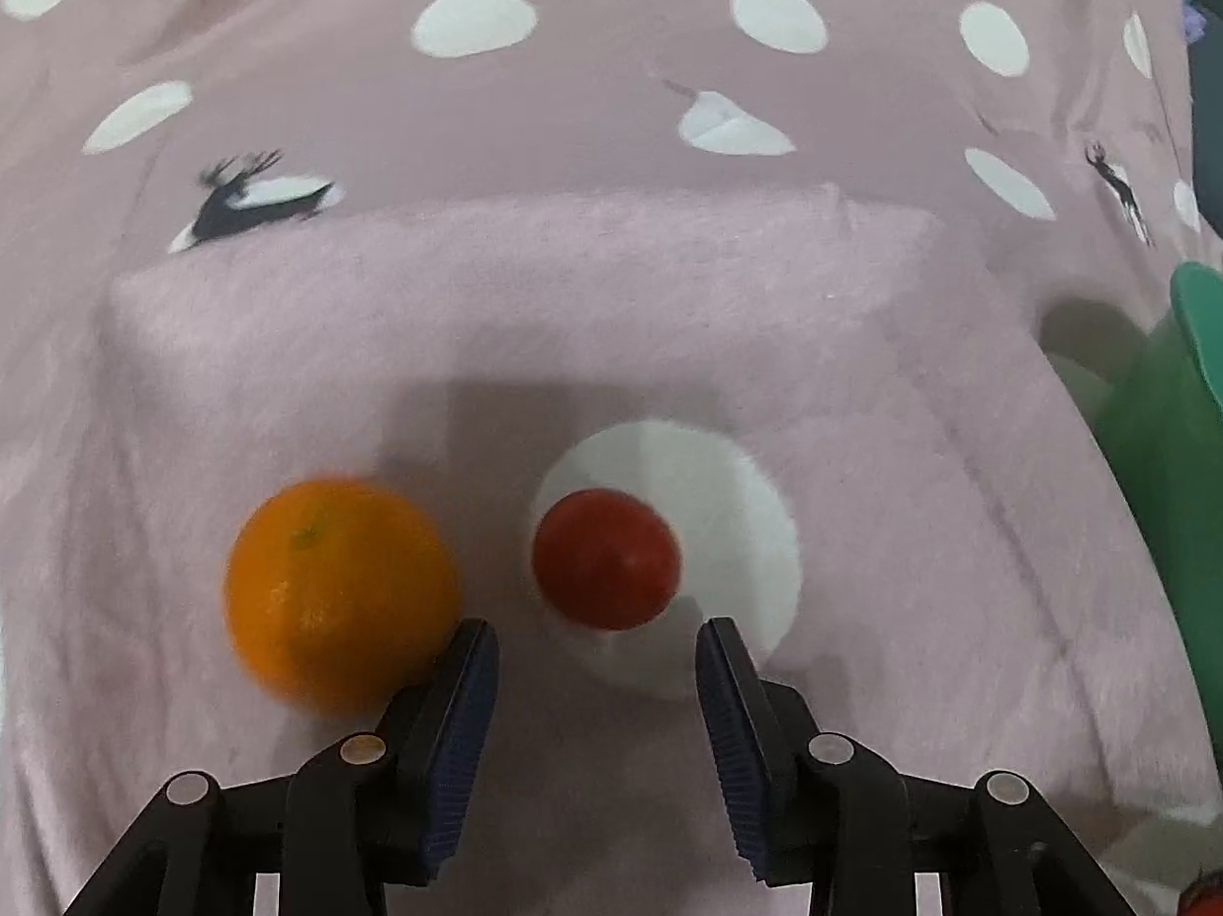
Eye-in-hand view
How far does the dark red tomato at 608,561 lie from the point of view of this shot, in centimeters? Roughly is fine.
12 centimeters
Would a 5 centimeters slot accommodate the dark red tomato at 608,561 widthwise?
Yes
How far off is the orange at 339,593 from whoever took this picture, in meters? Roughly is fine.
0.09 meters
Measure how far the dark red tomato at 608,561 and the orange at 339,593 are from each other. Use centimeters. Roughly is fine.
5 centimeters
